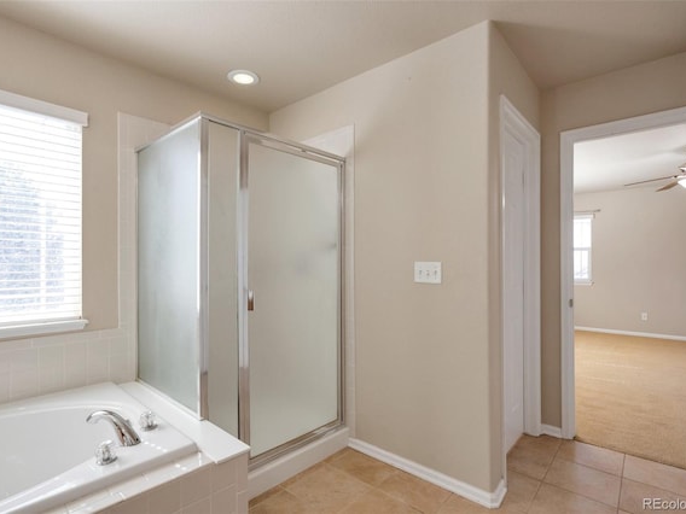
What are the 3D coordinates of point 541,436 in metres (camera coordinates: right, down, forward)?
(1.43, 1.29, 2.68)

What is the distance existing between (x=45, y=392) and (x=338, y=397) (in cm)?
169

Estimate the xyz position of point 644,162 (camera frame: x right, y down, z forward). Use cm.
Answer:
(382, -120, 476)

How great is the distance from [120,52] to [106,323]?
1.63 m

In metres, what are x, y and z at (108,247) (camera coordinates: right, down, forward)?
(-1.41, -0.05, 2.18)

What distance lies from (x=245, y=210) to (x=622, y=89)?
256cm

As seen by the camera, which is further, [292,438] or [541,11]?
[292,438]

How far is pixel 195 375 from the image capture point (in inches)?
71.1

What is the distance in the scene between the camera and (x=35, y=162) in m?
1.93

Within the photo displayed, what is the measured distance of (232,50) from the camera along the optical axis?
2184 mm

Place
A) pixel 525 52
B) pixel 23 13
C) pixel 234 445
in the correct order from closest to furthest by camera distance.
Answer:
pixel 234 445, pixel 23 13, pixel 525 52

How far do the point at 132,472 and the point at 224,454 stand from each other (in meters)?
0.32

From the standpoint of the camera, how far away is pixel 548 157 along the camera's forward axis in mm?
2730

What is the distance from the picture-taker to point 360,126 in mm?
2484

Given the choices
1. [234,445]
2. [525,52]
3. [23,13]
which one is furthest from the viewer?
[525,52]

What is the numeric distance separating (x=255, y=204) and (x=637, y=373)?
458cm

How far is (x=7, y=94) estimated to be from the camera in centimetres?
183

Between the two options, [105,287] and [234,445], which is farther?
[105,287]

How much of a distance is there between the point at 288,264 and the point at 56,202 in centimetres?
132

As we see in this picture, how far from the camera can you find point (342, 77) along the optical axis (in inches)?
99.8

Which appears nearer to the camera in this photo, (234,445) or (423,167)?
(234,445)

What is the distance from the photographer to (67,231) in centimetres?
204

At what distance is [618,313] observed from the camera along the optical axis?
6423 millimetres
